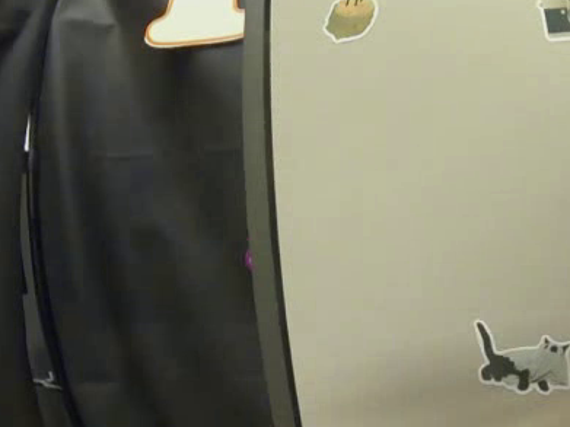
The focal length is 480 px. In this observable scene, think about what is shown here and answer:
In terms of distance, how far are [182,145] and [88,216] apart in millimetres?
189

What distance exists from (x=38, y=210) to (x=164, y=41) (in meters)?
0.341

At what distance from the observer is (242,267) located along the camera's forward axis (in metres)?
0.674

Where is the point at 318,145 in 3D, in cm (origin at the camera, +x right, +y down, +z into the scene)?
(2.0, -4.8, 28.4)

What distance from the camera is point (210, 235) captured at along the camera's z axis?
67.9 centimetres

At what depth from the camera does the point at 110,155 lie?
681mm

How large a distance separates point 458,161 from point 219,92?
0.485 meters

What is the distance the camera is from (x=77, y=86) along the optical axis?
67.0cm

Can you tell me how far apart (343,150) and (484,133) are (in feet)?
0.283

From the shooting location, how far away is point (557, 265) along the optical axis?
9.25 inches

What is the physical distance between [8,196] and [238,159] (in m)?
0.352

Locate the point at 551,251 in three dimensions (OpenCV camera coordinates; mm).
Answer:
(153, 24, 237)

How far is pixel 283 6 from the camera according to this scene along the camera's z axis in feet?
0.971

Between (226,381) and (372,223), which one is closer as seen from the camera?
(372,223)

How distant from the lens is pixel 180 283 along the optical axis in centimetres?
68.3

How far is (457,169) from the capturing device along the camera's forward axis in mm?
258

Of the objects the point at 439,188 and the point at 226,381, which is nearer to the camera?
the point at 439,188

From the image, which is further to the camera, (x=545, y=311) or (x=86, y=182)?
(x=86, y=182)

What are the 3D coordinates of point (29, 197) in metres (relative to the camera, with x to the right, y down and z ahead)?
(-0.397, -0.032, 0.643)

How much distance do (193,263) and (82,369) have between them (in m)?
0.269

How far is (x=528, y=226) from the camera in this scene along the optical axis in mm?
243
